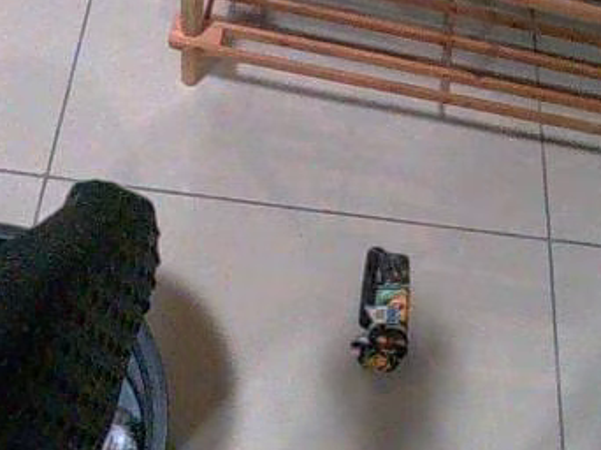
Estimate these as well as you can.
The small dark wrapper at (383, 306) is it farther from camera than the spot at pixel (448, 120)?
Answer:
nope
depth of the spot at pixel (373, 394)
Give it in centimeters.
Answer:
about 69.6 centimeters
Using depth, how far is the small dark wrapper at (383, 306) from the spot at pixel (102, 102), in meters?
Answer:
about 0.361 meters
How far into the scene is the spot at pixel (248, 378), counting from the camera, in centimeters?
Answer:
about 68.5 centimeters
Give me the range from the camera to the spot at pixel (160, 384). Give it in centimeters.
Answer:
about 44.8 centimeters
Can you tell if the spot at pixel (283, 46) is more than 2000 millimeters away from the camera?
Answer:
nope
